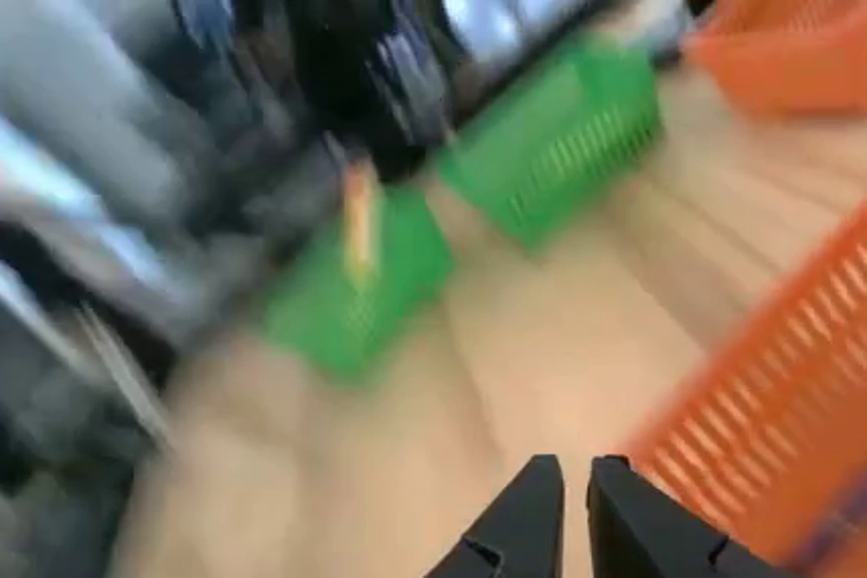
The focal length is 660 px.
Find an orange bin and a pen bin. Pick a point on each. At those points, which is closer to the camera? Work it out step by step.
Orange bin: pixel (799, 53), depth ~ 32.5 cm
Pen bin: pixel (537, 155), depth ~ 41.9 cm
Depths: 32.5 < 41.9
Closer: orange bin
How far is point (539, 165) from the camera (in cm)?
42.3
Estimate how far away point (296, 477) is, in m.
0.459
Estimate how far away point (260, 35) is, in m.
0.492
